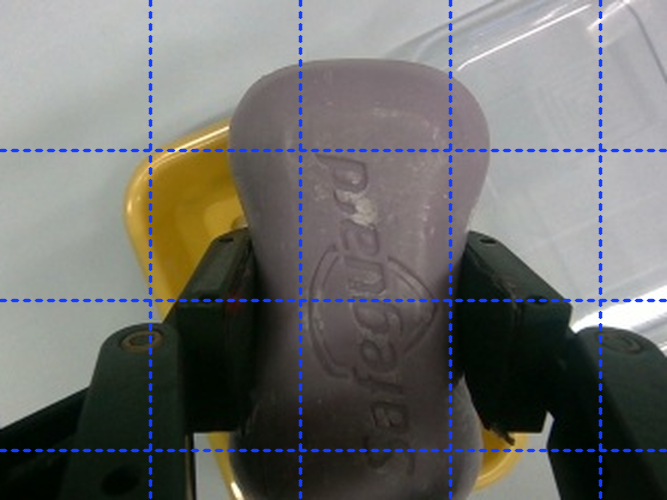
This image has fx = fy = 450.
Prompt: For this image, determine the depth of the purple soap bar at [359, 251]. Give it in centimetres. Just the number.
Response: 7.3

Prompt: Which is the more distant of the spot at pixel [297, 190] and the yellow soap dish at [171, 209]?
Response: yellow soap dish at [171, 209]

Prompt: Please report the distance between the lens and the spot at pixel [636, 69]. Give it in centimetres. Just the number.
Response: 16.4

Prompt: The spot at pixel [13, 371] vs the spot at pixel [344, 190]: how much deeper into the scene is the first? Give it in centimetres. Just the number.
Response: 9.3

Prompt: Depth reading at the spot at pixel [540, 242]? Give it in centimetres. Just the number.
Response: 16.5

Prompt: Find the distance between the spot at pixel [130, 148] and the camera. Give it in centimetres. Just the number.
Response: 16.6

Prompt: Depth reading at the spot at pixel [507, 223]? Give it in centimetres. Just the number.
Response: 16.5

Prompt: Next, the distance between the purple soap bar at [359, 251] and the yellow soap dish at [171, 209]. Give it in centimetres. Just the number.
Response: 9.4

